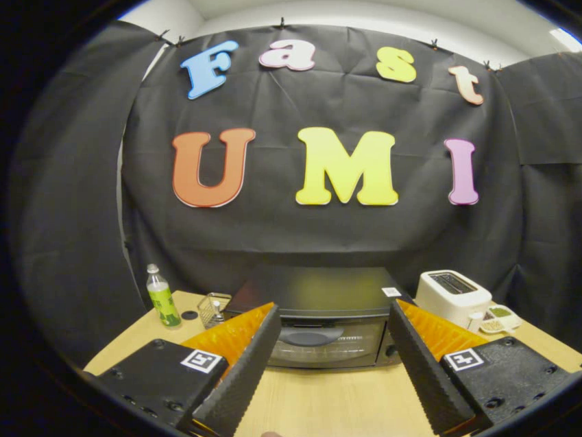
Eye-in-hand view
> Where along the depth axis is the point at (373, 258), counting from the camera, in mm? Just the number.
687
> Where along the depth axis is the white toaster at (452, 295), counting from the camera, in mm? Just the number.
355
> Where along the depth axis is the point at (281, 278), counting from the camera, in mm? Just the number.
457
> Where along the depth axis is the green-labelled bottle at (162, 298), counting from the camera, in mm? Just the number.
458
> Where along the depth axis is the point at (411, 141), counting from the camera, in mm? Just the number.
705
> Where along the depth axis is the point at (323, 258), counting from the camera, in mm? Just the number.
698
